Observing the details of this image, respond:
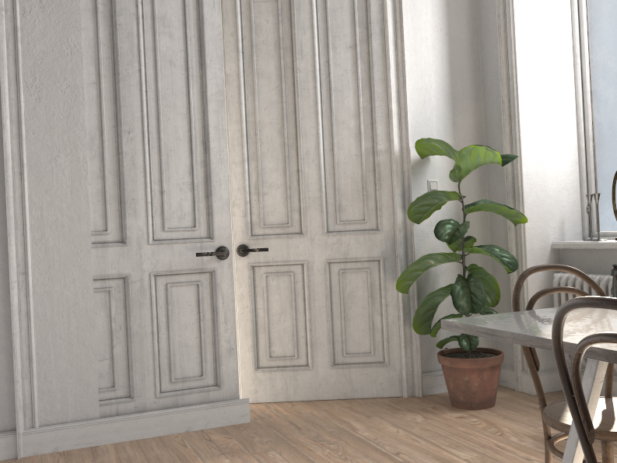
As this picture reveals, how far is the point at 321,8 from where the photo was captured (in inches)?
175

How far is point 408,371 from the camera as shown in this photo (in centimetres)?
442

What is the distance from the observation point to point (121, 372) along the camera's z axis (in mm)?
3800

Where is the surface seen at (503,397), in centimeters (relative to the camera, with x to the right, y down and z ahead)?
(121, 103, 429)

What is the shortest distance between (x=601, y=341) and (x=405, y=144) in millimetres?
3080

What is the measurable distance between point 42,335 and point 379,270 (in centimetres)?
204

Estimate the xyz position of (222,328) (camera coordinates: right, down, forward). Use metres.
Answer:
(-0.50, 0.56, 4.00)

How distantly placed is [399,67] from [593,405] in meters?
2.99

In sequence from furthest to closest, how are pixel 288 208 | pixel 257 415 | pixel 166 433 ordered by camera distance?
1. pixel 288 208
2. pixel 257 415
3. pixel 166 433

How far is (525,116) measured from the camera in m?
4.36

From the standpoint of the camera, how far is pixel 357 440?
3541mm

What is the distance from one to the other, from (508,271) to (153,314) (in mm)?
2040

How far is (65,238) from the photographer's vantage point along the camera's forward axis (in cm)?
367

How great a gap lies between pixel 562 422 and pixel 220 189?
7.95 ft

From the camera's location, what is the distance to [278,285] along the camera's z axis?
4459mm

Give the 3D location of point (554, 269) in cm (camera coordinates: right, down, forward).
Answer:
(90, 14, 252)

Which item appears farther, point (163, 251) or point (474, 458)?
point (163, 251)

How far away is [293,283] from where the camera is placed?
444cm

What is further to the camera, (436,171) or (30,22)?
(436,171)

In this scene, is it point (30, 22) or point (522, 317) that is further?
point (30, 22)

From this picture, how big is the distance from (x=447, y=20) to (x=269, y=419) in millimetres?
2812

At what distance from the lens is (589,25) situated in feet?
14.5

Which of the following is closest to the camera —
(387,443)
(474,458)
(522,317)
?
(522,317)
